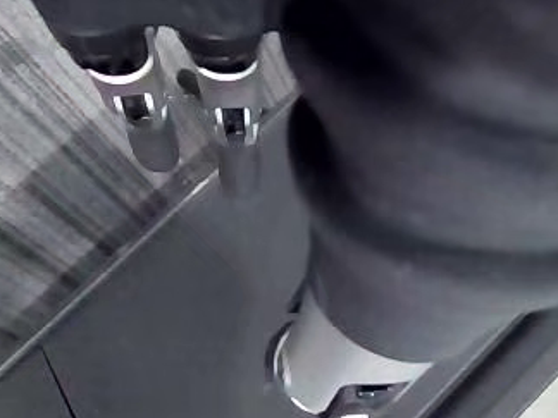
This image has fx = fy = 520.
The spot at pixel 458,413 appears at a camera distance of 30 cm.
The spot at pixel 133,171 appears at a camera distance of 79 cm.
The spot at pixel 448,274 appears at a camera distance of 7 cm.
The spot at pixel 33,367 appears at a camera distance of 48 cm.
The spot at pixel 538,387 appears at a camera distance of 29 cm.
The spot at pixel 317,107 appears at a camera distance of 7 cm.
